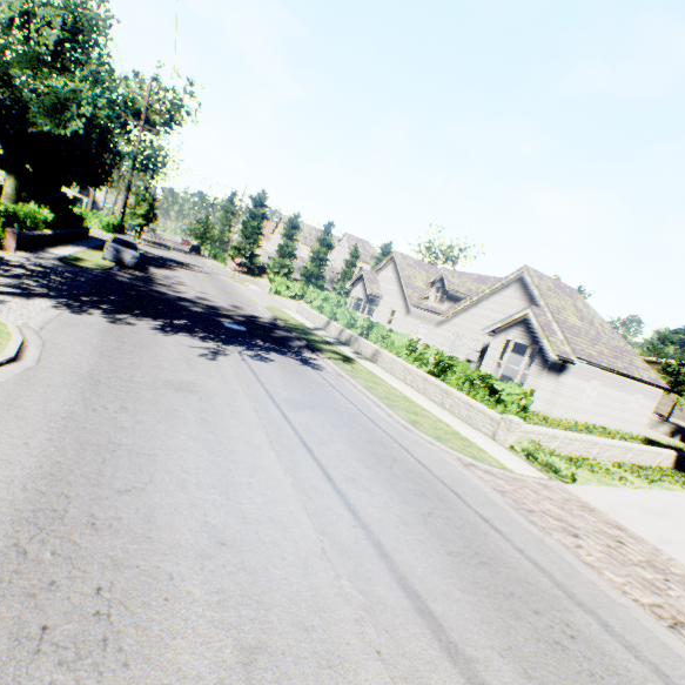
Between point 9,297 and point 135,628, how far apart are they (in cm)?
1072

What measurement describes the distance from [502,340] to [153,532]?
22641mm

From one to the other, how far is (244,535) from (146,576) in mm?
1174

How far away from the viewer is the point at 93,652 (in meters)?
2.67

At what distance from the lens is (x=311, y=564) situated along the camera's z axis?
4.27 meters

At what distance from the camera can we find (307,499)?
5.49 metres

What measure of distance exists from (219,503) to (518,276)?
963 inches

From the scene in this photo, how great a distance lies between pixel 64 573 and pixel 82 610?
0.43 m

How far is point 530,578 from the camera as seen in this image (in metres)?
5.41

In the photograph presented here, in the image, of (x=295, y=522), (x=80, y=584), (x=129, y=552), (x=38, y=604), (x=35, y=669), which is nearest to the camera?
(x=35, y=669)

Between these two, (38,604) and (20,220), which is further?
(20,220)

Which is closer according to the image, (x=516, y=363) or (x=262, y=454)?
(x=262, y=454)

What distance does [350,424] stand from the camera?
923 cm

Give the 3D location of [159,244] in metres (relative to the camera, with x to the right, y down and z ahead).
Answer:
(-29.84, -15.77, 61.10)

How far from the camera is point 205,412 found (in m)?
7.19

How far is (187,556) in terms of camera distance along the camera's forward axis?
3796 millimetres

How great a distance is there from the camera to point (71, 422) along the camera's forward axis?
17.8ft

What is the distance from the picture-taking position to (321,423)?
8645 mm

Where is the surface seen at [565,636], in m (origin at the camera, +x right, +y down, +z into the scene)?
(2.71, 3.57, 4.50)

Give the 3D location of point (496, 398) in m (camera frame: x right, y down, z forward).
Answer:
(5.26, 1.95, 12.94)

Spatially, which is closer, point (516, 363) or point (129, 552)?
point (129, 552)

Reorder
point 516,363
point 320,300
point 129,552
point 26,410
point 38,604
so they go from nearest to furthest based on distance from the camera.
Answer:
point 38,604 < point 129,552 < point 26,410 < point 320,300 < point 516,363

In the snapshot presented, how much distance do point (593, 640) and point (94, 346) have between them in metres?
10.4
